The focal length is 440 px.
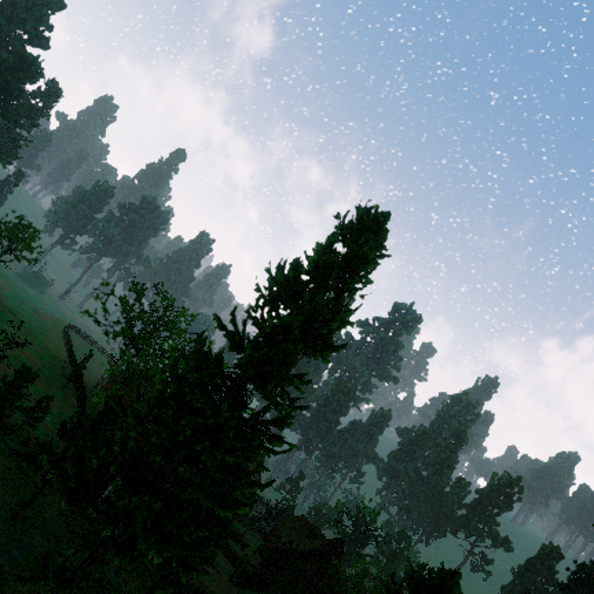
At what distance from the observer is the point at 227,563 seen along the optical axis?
40241 millimetres

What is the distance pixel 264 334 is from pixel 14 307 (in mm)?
61891

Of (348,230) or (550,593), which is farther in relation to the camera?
(550,593)

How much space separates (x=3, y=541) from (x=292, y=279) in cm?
1987

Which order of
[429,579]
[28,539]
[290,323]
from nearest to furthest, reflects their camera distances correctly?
[290,323], [429,579], [28,539]

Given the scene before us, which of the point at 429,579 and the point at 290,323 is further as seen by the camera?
the point at 429,579

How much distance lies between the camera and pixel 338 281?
20.0m

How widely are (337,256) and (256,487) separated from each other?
10.2 m

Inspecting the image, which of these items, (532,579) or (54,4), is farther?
(54,4)

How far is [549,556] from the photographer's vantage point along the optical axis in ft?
255

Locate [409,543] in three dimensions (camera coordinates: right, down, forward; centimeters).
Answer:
(1888, 4248, 7290)

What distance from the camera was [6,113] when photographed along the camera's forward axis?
74046 millimetres

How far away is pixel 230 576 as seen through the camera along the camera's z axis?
36.8 m

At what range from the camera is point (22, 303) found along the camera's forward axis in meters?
71.1

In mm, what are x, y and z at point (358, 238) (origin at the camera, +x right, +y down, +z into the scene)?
(2598, -2440, 20258)

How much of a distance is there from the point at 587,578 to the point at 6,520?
77373mm

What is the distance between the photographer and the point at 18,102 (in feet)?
246

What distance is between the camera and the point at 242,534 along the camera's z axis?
48548mm

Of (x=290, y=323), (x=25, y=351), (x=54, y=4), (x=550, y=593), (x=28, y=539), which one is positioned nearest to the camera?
(x=290, y=323)

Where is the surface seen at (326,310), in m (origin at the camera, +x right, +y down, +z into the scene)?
(1.08, 0.63, 17.58)

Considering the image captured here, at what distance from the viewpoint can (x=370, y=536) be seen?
62501mm

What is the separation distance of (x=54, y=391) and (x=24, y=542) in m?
26.9

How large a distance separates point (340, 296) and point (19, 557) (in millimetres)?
20983
